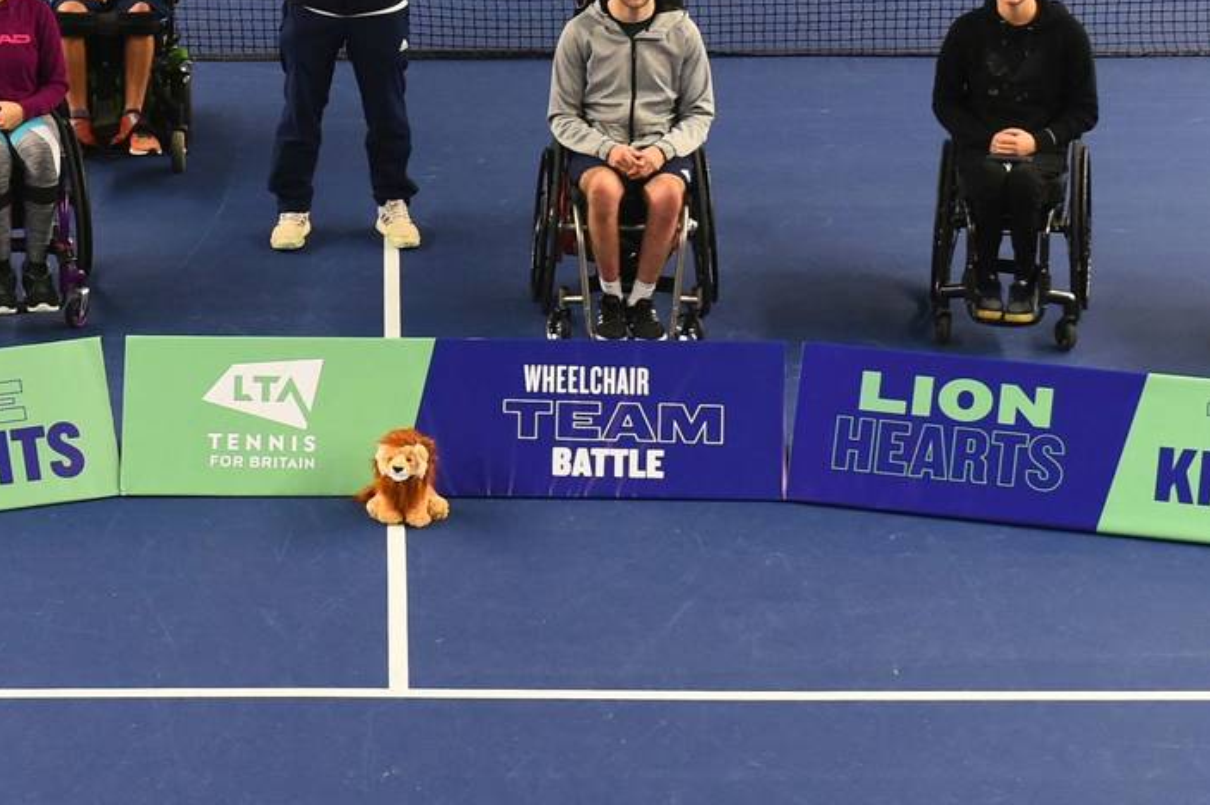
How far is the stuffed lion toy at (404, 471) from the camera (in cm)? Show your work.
Opposite edges: (404, 427), (405, 527)
Physical size: about 31.4 cm
Size in pixels = sqrt((405 - 404)^2 + (527 - 427)^2) = 100 px
Focal length: about 2660 px
Depth = focal length * physical size / size in pixels = 2660 * 31.4 / 100 = 835.2 cm
